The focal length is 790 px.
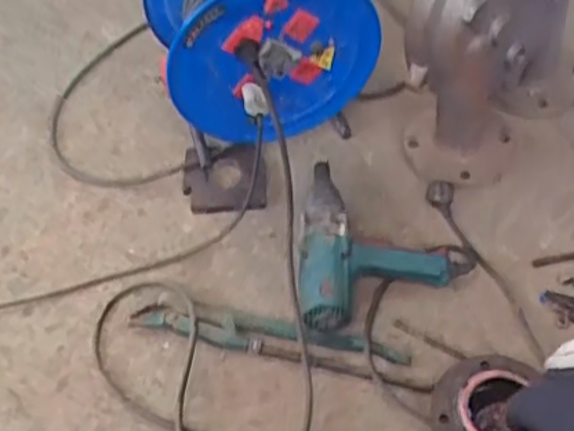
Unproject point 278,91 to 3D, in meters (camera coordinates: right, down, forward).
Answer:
(-0.013, -0.186, 1.188)

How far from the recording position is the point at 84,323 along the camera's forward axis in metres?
1.100

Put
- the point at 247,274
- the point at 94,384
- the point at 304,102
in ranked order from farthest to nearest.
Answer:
the point at 304,102, the point at 247,274, the point at 94,384

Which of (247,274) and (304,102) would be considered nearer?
(247,274)

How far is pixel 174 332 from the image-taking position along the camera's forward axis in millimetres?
1082

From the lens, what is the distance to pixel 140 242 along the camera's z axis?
3.882 feet

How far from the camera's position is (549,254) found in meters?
1.134

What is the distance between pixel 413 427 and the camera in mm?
976

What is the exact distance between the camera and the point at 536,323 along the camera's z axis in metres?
1.061

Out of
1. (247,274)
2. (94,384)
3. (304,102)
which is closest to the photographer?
(94,384)

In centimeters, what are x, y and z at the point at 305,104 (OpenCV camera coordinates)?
(3.0, -18.0, 127.4)

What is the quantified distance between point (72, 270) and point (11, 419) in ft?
0.779

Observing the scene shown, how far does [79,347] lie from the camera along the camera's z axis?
1.081 meters

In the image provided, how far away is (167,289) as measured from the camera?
110.6 cm

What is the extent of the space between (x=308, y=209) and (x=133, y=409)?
354 millimetres

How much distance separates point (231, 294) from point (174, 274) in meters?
0.085

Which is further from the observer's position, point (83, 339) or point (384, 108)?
point (384, 108)

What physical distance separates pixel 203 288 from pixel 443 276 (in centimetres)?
34.0

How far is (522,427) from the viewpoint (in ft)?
0.605

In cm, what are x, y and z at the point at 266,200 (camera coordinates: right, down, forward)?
(-3.1, -2.3, 122.7)

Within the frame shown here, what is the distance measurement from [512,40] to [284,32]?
0.382m

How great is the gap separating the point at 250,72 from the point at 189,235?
9.86 inches
